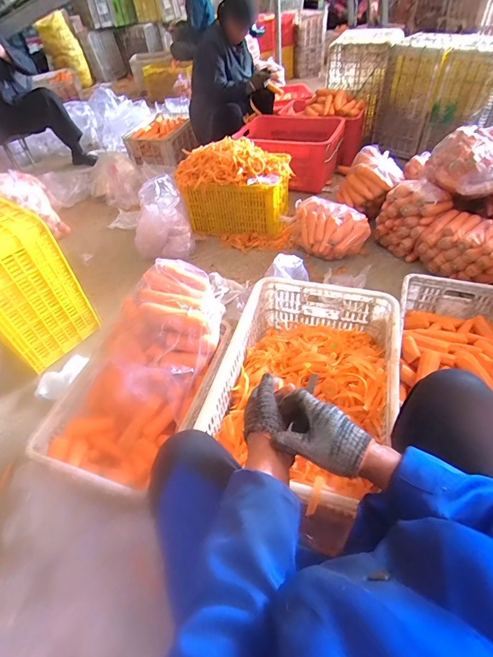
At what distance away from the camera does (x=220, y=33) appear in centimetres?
208.7

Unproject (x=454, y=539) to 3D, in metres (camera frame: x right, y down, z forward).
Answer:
(0.185, 0.187, 0.303)

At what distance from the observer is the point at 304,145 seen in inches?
75.88

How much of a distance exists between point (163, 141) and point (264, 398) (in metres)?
2.367

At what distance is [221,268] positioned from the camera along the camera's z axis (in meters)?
1.692

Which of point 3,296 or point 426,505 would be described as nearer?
point 426,505

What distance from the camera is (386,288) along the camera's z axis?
4.941 feet

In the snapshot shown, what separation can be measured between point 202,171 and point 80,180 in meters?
1.130

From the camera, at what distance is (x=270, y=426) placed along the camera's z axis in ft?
1.533

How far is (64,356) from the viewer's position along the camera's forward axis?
136.0 centimetres

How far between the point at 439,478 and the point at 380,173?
1.716m

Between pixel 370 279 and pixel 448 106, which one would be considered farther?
pixel 448 106

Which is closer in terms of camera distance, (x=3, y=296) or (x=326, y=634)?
(x=326, y=634)

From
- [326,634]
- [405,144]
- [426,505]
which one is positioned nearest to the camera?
[326,634]

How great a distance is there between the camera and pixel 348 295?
3.396 feet

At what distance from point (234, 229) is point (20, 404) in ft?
4.211

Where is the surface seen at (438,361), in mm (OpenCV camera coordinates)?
(543, 93, 965)

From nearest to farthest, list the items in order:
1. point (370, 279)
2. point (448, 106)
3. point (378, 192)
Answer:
point (370, 279), point (378, 192), point (448, 106)

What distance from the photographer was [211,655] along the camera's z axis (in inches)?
11.60

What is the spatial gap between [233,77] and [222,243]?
1.197m

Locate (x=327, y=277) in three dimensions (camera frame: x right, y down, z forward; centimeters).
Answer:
(36.7, -23.1, 154.9)

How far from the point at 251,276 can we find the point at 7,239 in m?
0.976

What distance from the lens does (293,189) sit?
217.0 cm
